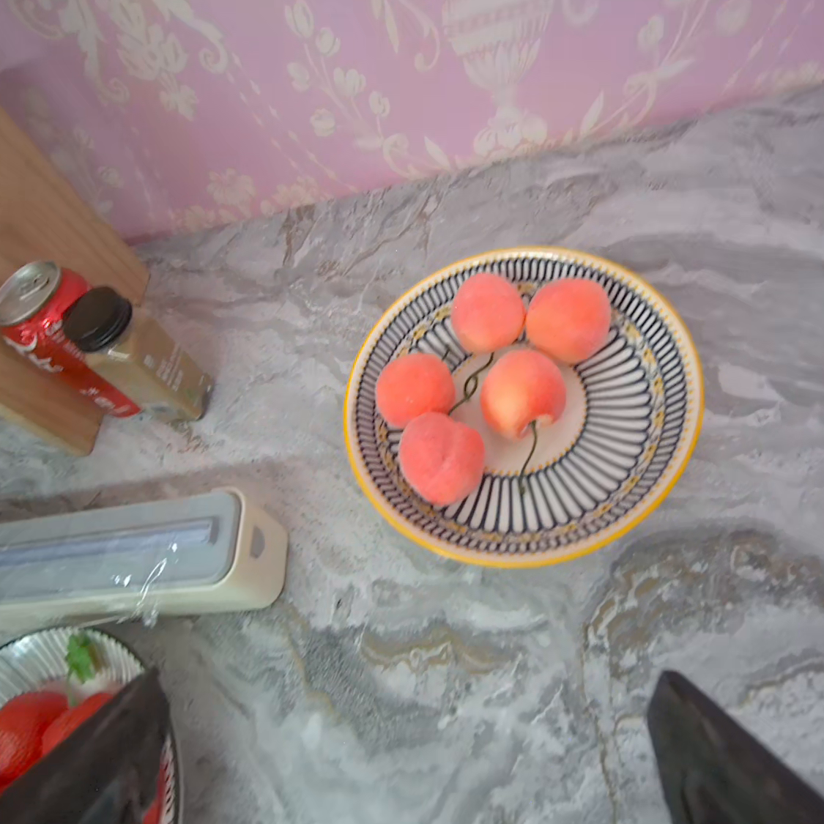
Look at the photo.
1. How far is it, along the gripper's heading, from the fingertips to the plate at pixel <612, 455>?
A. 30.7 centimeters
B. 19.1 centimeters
B
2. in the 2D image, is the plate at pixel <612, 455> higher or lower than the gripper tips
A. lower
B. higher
B
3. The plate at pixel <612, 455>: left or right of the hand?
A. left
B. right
B
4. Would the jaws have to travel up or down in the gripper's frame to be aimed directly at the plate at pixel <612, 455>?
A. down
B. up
A
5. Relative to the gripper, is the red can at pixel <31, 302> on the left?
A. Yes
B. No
A
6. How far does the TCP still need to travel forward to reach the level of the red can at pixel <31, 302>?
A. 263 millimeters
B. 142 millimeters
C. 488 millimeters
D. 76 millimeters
A
